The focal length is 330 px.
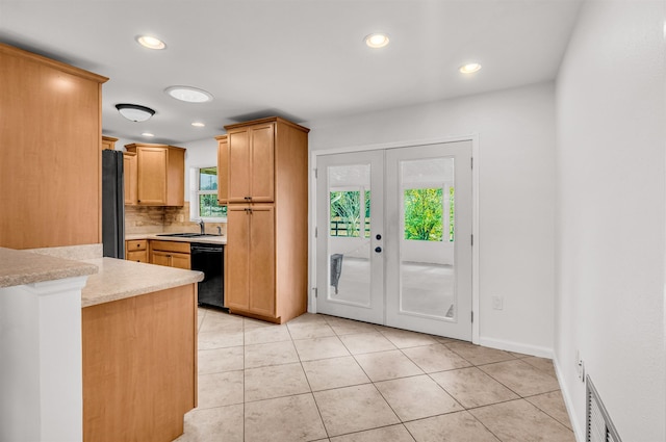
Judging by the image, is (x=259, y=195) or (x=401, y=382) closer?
(x=401, y=382)

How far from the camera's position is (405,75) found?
107 inches

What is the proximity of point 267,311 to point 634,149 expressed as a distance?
339 centimetres

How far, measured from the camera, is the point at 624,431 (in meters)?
1.08

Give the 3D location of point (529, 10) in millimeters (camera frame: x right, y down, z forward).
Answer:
(1114, -1194, 1852)

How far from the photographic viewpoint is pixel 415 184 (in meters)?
3.42

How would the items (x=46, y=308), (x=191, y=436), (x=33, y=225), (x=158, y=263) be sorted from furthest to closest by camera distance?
1. (x=158, y=263)
2. (x=33, y=225)
3. (x=191, y=436)
4. (x=46, y=308)

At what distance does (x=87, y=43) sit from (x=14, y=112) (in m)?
0.65

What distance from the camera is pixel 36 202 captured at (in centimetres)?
216

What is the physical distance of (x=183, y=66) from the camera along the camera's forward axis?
8.35 feet

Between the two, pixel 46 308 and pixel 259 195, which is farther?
pixel 259 195

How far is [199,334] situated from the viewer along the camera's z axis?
3391 mm

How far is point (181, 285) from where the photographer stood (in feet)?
5.86

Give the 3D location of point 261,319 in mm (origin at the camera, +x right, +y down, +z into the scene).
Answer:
(-840, 1164, 3840)

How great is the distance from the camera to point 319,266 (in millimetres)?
4043

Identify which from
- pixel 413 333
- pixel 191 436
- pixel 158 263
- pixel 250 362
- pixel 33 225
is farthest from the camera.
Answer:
pixel 158 263

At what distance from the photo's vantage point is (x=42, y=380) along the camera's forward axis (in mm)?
1018

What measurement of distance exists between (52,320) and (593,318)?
2119 millimetres

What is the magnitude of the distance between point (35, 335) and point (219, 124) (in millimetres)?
3617

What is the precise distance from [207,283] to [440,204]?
3048 millimetres

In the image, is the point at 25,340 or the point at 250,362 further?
the point at 250,362

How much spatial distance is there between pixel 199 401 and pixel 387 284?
210 centimetres

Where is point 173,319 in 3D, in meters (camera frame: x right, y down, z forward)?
(-0.86, 0.53, 1.76)
